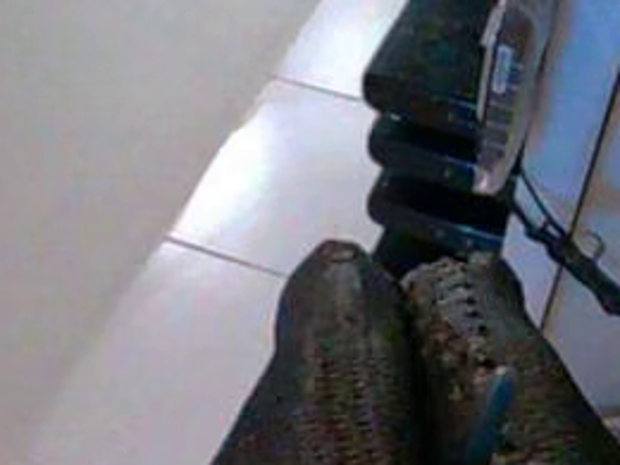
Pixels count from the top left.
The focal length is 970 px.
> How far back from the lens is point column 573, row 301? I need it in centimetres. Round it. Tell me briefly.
Roughly 62 cm from the viewpoint.
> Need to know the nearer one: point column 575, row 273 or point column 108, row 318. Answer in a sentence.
Point column 575, row 273 is closer to the camera.
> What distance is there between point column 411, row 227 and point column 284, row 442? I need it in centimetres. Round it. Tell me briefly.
Around 63 cm, point to point.
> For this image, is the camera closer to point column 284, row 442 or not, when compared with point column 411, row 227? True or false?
true
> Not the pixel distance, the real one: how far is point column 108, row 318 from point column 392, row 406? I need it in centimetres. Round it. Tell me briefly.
~91 cm
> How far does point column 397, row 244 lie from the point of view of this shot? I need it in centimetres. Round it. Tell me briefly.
Around 75 cm.
